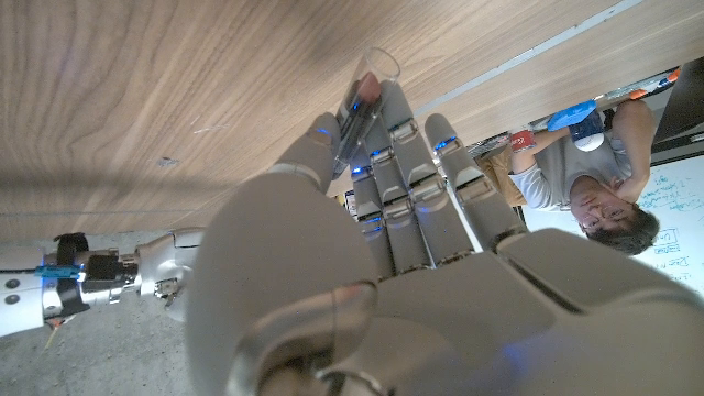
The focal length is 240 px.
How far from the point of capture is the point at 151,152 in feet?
0.916

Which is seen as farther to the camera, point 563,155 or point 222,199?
point 563,155

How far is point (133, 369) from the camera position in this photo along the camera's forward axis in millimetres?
590

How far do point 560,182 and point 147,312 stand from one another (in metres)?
1.573

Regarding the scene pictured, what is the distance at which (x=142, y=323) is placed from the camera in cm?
62.2

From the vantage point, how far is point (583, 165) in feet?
3.399

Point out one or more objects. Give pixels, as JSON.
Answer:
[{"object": "lipstick", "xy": [354, 116]}]

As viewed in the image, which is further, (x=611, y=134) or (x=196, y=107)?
(x=611, y=134)

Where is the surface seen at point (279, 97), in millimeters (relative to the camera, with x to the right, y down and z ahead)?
(-70, -100, 234)

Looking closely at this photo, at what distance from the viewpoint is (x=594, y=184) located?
99.0 cm

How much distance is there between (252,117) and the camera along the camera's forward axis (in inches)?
10.03

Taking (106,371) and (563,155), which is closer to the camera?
(106,371)

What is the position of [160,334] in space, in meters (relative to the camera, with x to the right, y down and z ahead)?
(-0.509, 0.302, 0.642)

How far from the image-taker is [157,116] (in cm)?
22.2

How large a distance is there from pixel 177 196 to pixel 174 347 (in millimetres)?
453

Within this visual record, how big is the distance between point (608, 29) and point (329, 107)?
0.931 feet

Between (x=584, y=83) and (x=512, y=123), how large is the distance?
111 millimetres

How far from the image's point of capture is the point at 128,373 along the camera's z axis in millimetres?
581
